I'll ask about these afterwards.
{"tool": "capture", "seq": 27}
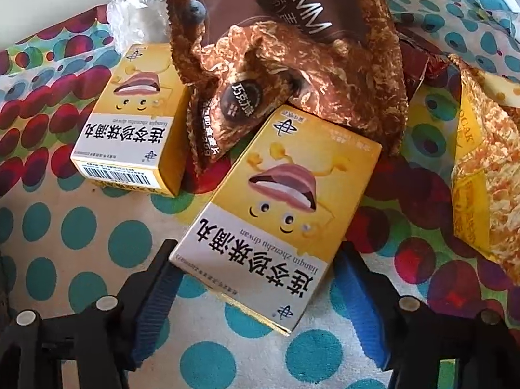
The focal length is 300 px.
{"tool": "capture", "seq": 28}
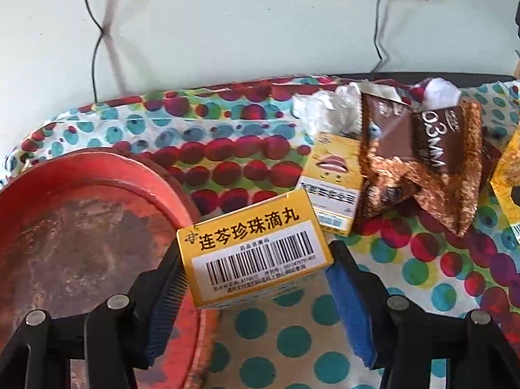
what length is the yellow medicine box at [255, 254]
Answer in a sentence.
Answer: The real-world length of the yellow medicine box at [255, 254] comes to approximately 50 millimeters.
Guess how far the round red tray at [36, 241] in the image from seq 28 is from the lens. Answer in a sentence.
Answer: The round red tray at [36, 241] in the image from seq 28 lies at roughly 250 millimeters from the camera.
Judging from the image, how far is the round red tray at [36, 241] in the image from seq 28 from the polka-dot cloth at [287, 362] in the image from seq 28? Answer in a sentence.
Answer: As the crow flies, the round red tray at [36, 241] in the image from seq 28 to the polka-dot cloth at [287, 362] in the image from seq 28 is 281 millimeters.
